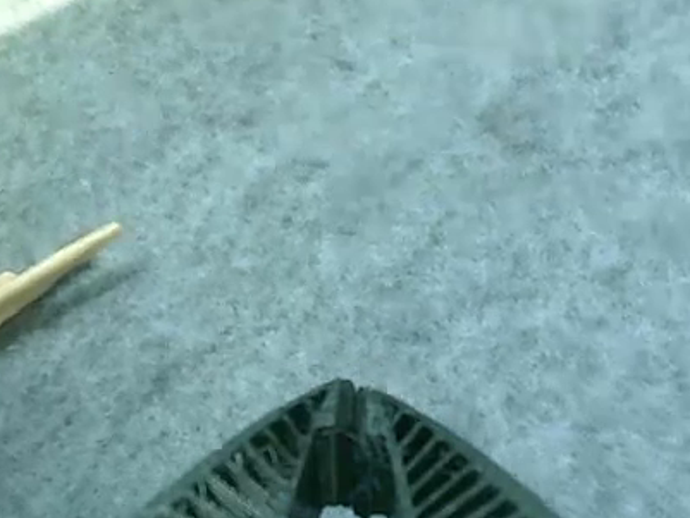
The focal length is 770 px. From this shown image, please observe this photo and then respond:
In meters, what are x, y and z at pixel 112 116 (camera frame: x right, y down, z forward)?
(-0.072, -0.045, 0.250)

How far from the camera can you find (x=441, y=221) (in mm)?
201

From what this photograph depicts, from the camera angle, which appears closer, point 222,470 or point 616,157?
point 222,470

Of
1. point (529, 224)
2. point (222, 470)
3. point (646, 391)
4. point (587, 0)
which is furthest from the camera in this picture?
point (587, 0)

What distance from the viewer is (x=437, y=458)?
4.29 inches

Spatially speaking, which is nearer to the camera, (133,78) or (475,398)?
(475,398)

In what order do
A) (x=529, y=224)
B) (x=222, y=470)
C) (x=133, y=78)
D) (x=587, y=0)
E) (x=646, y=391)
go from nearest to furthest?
(x=222, y=470), (x=646, y=391), (x=529, y=224), (x=587, y=0), (x=133, y=78)

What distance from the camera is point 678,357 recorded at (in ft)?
0.557

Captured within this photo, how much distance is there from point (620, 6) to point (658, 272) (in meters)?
0.082

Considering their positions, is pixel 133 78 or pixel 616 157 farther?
pixel 133 78

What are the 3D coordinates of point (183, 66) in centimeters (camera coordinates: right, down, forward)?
(-5.1, -6.1, 25.0)

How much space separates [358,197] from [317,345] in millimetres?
43

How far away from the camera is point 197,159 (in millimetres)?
233

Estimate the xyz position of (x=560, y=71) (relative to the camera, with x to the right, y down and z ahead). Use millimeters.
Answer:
(59, -52, 209)

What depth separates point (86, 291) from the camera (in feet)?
0.738

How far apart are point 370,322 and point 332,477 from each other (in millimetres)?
82

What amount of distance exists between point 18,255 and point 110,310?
39mm

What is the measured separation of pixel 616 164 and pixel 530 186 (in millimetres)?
22

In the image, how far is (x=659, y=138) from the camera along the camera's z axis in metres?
0.193

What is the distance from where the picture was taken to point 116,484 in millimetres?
197

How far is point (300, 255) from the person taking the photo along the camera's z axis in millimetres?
209

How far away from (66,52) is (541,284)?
179 mm

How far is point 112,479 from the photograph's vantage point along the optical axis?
0.650ft
